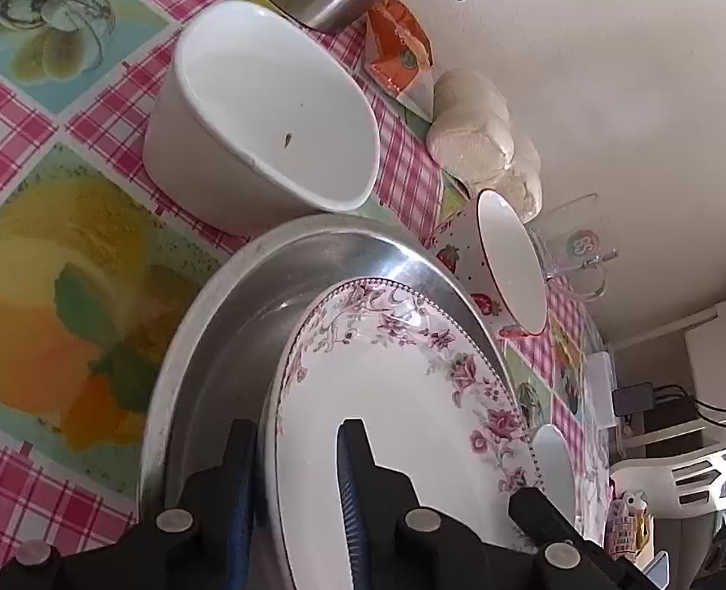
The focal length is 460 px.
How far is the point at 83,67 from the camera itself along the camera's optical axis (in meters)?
0.178

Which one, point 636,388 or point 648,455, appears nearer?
point 636,388

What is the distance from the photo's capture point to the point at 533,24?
454 millimetres

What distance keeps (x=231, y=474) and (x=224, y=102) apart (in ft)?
0.695

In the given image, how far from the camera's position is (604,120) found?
52.9 centimetres

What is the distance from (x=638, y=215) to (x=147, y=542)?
75.3 cm

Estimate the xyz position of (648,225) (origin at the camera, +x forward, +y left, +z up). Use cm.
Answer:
(63.2, -46.2, 11.3)

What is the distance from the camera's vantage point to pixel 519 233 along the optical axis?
0.371 m

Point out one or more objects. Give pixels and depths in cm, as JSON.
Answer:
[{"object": "white bowl", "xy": [260, 114], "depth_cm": 24.6}, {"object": "pink-flowered plate", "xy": [396, 446], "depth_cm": 19.1}, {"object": "strawberry bowl", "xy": [509, 265], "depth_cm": 37.8}, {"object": "steel basin", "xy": [223, 340], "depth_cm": 13.9}]

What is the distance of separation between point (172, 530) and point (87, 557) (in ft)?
0.058

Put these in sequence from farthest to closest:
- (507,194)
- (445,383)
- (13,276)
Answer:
1. (507,194)
2. (445,383)
3. (13,276)

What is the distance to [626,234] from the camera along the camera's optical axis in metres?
0.655

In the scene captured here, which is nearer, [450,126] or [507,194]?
[450,126]

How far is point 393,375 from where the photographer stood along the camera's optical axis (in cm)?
19.9

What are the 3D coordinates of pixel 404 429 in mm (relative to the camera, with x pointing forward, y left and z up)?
(198, -19, -59)

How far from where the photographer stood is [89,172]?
16.9 cm

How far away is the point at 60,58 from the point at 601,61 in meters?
0.566

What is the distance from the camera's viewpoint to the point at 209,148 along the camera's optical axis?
0.157 meters
